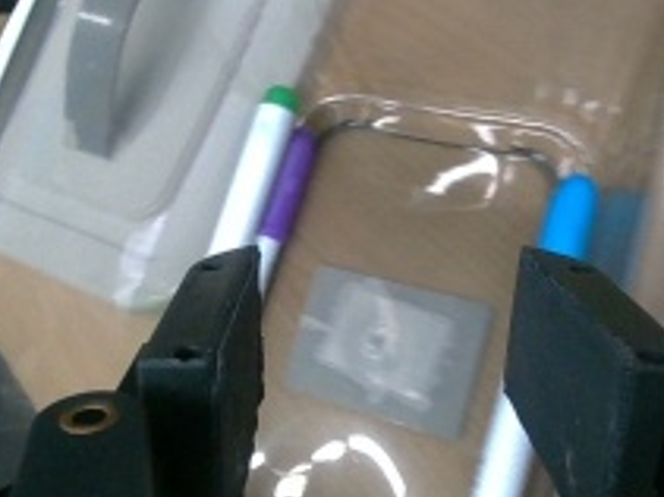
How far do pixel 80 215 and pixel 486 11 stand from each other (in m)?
0.198

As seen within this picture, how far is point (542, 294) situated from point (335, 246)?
0.600 ft

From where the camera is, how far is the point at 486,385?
0.245 metres

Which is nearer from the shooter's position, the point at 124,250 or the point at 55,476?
the point at 55,476

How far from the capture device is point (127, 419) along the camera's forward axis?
0.069m

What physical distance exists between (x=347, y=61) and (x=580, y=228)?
0.125 meters

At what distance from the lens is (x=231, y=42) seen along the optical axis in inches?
12.20

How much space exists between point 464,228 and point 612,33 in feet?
0.311

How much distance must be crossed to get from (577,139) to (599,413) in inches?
7.90

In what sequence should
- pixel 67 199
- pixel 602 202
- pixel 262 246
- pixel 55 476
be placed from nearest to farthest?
pixel 55 476, pixel 602 202, pixel 262 246, pixel 67 199

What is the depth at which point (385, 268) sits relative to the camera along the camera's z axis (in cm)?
26.7

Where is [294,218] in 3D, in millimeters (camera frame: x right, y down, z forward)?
(-15, -12, 277)

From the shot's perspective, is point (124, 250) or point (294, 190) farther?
point (124, 250)

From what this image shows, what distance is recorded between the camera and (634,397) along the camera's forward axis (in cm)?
7.3

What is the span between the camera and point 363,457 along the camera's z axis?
0.249 metres

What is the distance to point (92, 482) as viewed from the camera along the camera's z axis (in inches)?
2.35

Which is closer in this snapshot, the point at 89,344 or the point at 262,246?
the point at 262,246

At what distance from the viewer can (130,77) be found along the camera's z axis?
32.0 cm

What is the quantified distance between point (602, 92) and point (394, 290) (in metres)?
0.108

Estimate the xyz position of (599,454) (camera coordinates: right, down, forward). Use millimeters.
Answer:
(31, 24, 78)

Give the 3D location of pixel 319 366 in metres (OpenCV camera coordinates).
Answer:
(-0.005, 0.046, 0.263)

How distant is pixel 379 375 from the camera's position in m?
0.255

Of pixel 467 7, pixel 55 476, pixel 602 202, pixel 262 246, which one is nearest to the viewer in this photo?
pixel 55 476
